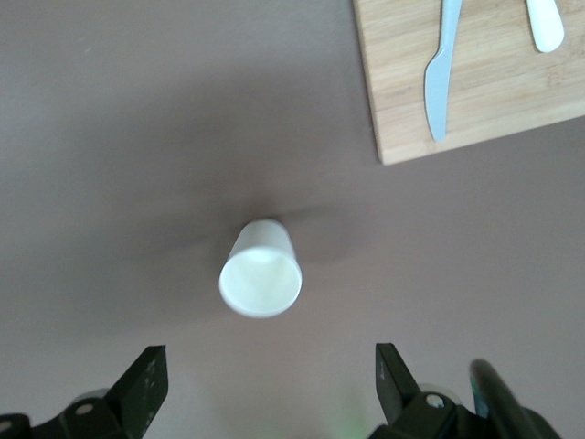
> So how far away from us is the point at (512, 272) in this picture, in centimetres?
44 centimetres or so.
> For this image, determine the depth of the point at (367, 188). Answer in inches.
15 inches.
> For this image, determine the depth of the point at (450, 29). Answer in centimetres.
I'd say 30 centimetres.
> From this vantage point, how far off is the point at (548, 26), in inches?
Approximately 12 inches.
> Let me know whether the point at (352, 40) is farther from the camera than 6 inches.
Yes
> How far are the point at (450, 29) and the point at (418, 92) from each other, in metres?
Best guess: 0.06 metres.
